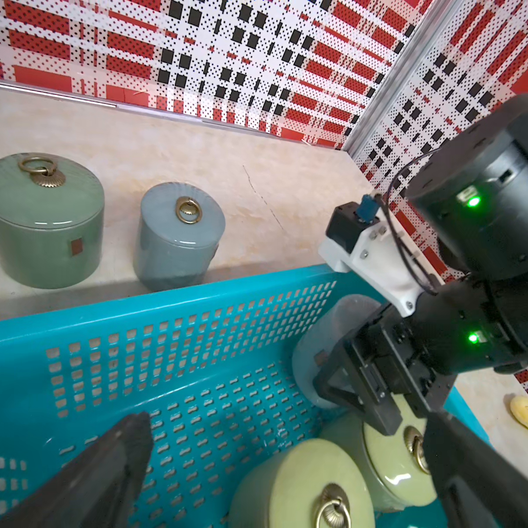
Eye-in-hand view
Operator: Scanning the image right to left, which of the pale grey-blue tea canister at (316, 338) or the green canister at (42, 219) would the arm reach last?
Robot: The green canister
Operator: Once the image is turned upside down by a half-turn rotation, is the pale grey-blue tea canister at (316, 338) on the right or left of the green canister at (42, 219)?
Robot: Left
